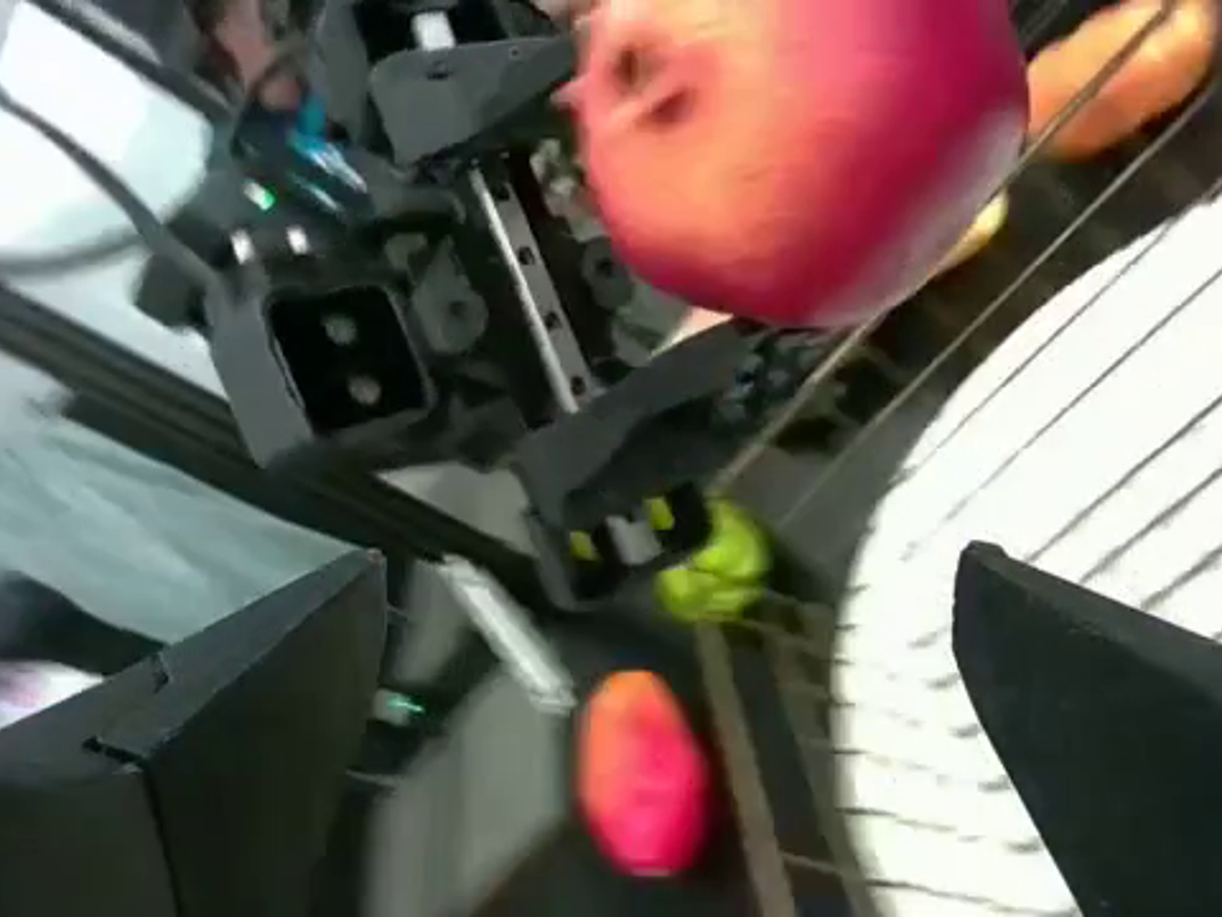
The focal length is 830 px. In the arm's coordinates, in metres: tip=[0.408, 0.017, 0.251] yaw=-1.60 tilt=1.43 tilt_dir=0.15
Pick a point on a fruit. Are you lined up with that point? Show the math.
Fruit: pixel (787, 128)
Going straight down, the gripper lands: right of the image
Error right in the image ~ 0.046 m (as if seen from straight overhead; perspective puts the point's pixel left of the landing spot)
Error up in the image ~ 0.061 m
Image right, in the arm's axes = (cos(yaw), sin(yaw)) = (cos(-1.60), sin(-1.60)) = (-0.029, -1.000)
Image up, in the arm's axes = (-sin(yaw), cos(yaw)) = (1.000, -0.029)
Move = error right * image right + error up * image up = 0.046 * (-0.029, -1.000) + 0.061 * (1.000, -0.029) = (0.060, -0.048) m
Target = tip + move = (0.408, 0.017) + (0.060, -0.048) = (0.468, -0.031) m
Length of the move = sqrt(0.060**2 + (-0.048)**2) = 0.077 m
Lined up (within 0.02 m)? 0.077 >= 0.02, so no
